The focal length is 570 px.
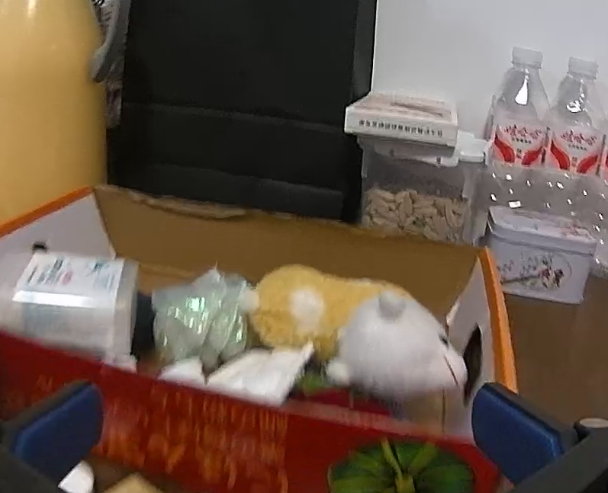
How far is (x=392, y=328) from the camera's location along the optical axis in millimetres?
258

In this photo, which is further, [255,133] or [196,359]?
[255,133]

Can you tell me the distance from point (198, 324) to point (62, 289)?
79 mm

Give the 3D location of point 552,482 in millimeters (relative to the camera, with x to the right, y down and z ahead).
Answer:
(36, 33, 70)

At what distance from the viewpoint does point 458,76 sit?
0.590m

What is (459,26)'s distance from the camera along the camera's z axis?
57.1 cm

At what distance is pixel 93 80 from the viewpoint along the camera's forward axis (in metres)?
0.474

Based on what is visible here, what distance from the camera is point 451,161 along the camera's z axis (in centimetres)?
47.5

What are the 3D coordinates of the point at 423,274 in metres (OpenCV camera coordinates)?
(0.089, 0.021, 0.415)

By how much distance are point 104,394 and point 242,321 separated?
110 mm

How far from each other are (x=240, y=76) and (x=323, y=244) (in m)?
0.216

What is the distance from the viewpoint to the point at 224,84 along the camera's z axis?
54.8cm

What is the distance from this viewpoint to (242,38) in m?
0.529

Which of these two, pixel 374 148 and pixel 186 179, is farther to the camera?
pixel 186 179

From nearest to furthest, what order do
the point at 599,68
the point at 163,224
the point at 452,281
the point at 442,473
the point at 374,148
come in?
the point at 442,473
the point at 452,281
the point at 163,224
the point at 374,148
the point at 599,68

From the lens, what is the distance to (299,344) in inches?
12.41

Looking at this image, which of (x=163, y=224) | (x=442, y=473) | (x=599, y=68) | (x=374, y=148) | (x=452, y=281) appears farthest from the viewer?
(x=599, y=68)

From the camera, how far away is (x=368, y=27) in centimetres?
53.7

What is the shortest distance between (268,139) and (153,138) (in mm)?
131

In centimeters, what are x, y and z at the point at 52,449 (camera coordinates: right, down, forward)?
(-5.0, 4.1, 10.0)

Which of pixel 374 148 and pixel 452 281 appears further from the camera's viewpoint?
pixel 374 148

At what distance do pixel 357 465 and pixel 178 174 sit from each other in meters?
0.438

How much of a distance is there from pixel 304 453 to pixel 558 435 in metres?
0.138
